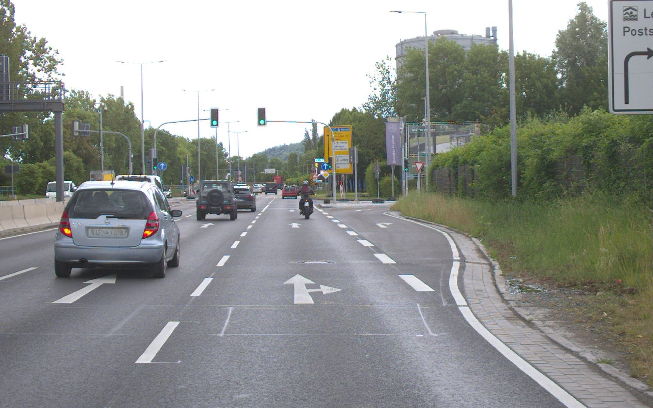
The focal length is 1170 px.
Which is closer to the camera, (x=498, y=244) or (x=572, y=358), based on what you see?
(x=572, y=358)

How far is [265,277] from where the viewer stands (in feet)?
63.2

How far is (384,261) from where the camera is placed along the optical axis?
2351 cm

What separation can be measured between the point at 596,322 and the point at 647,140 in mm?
15963

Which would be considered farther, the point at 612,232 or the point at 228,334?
the point at 612,232

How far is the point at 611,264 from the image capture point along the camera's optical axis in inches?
704

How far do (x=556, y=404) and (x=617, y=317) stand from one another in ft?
17.5

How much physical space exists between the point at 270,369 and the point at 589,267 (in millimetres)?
10034

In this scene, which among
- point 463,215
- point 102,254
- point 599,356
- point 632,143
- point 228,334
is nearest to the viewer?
point 599,356

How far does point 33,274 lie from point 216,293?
186 inches

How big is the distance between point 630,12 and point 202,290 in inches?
298

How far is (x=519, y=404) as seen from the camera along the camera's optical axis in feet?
26.9

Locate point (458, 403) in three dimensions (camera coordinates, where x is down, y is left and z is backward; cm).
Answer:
(142, -94, -815)

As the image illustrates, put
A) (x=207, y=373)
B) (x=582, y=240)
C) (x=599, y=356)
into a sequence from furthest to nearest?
1. (x=582, y=240)
2. (x=599, y=356)
3. (x=207, y=373)

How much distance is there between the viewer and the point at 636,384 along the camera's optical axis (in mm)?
8980

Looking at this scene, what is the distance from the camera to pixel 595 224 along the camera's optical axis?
24391 millimetres

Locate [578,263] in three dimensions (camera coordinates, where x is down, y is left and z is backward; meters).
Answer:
(1.08, -4.34, -19.90)

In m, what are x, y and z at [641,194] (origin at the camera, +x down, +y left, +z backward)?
(-0.12, -7.03, -25.80)

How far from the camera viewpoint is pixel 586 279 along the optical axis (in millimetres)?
17495

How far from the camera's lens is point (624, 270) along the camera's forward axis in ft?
56.0

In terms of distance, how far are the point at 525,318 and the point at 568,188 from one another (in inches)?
802

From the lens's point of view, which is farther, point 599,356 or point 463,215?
point 463,215

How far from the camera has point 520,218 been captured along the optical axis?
33072mm
